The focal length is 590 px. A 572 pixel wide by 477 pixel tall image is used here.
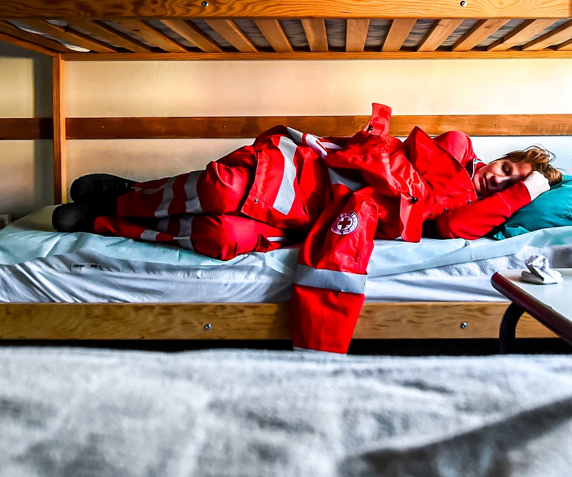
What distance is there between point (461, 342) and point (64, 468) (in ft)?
5.93

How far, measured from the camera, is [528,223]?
1.68m

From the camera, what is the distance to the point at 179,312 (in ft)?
5.24

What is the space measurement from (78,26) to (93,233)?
0.66 metres

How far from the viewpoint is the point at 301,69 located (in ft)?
7.85

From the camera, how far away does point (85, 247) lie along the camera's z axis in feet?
5.38

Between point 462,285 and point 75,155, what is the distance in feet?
5.71

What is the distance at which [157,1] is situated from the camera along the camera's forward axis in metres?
1.49

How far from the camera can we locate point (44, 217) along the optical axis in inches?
82.3

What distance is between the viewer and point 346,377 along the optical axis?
0.38 m

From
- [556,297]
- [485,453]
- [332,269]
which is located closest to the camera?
[485,453]

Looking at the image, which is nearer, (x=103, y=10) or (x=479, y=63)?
(x=103, y=10)

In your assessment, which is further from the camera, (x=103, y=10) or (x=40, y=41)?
(x=40, y=41)

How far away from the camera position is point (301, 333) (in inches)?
58.9

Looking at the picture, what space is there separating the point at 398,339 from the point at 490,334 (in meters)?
0.41

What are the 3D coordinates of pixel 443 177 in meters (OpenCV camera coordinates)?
(0.49, -0.19, 1.79)

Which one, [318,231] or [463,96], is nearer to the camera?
[318,231]

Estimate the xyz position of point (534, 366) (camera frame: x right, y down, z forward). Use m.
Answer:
(0.16, 0.08, 0.37)

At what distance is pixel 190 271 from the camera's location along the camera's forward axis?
160 centimetres

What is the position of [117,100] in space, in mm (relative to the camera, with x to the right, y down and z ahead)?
(-705, -583, 2472)

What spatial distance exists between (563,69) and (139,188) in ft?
5.79

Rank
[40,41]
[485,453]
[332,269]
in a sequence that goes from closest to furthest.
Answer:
[485,453] < [332,269] < [40,41]

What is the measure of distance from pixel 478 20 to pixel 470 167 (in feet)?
1.61
